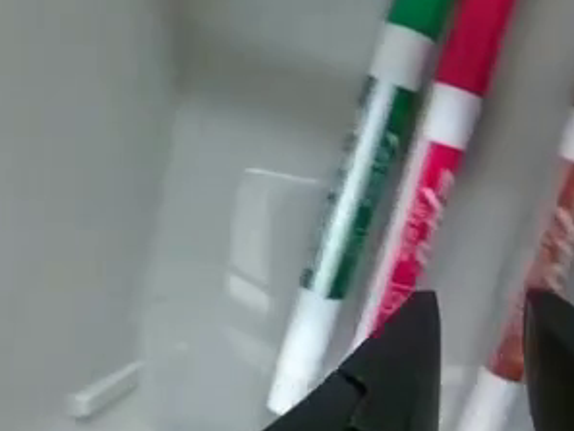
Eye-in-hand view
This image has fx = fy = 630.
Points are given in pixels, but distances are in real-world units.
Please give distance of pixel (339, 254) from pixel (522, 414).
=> I'd say 0.055 m.
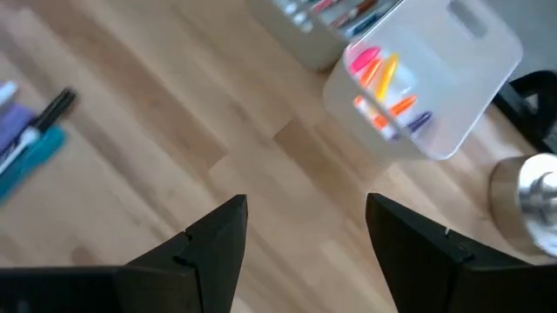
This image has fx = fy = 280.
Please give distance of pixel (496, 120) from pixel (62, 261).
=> I'd say 0.524 m.
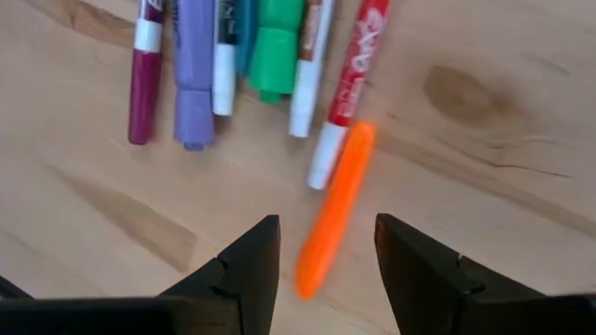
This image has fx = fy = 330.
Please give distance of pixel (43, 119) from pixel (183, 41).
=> I'd say 0.127 m.
